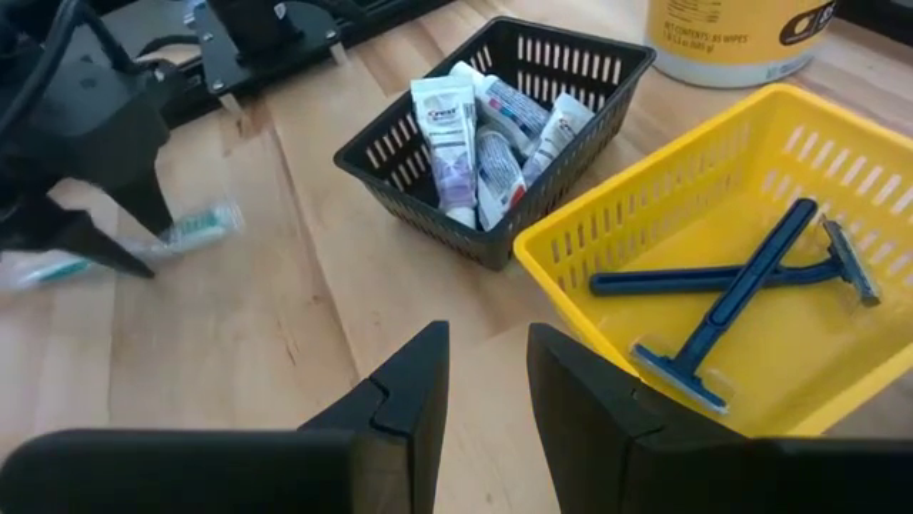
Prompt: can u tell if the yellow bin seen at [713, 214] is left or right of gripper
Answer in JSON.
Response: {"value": "right"}

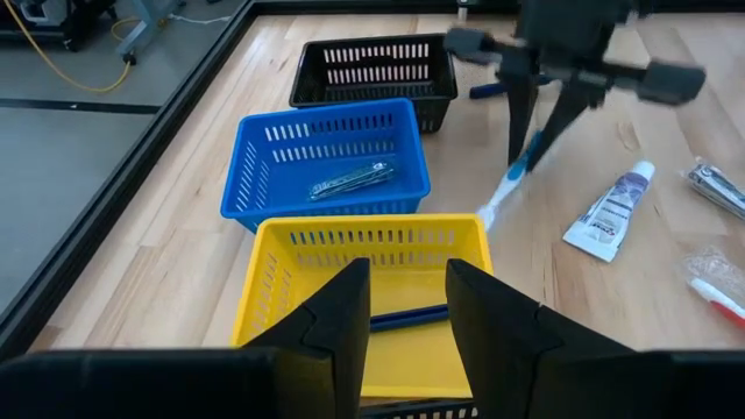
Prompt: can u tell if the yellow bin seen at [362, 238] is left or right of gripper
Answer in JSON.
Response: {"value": "left"}

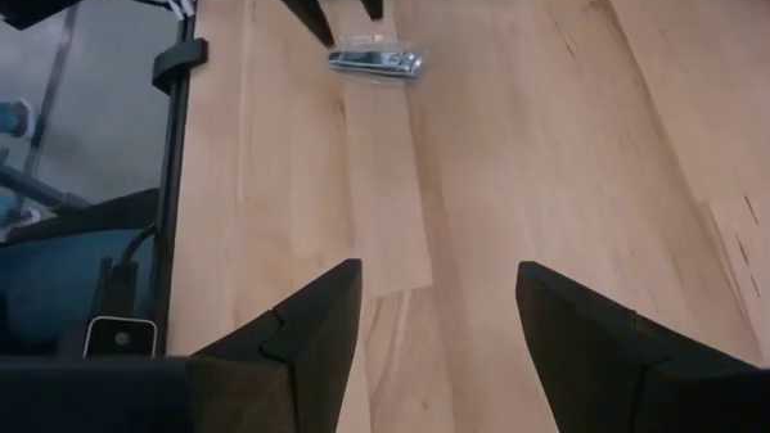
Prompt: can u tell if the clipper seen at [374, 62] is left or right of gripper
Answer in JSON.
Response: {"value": "left"}

